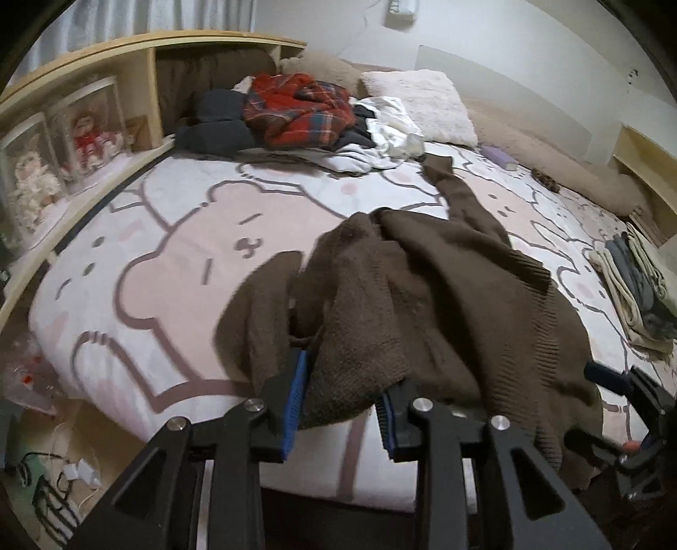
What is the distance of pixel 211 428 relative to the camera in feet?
0.222

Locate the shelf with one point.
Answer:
(84, 105)

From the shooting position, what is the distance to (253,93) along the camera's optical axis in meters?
0.532

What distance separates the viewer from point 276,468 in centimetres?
14.4

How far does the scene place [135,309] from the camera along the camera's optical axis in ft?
0.629

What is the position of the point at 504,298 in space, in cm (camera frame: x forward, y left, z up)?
(20.3, -15.6, -0.9)

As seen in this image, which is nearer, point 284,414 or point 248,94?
point 284,414

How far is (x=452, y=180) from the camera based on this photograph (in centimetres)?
46.3

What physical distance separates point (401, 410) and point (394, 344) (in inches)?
1.19

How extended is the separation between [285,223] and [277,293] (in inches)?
6.26

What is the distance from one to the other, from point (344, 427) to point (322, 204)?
0.303m

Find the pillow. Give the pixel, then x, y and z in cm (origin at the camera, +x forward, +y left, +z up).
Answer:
[423,105], at (67.9, -29.7, 61.6)

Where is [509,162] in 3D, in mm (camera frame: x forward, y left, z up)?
(723, -647, 470)

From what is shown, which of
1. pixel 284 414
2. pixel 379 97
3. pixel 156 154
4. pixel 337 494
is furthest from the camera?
pixel 379 97

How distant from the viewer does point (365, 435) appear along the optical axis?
0.160 m

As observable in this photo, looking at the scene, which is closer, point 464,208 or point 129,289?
point 129,289

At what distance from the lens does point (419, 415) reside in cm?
7.1

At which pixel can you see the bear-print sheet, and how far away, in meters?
[177,237], 0.266 meters

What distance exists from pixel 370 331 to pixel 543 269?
0.738 ft

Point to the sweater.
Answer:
[460,287]

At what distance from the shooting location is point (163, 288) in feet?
0.702
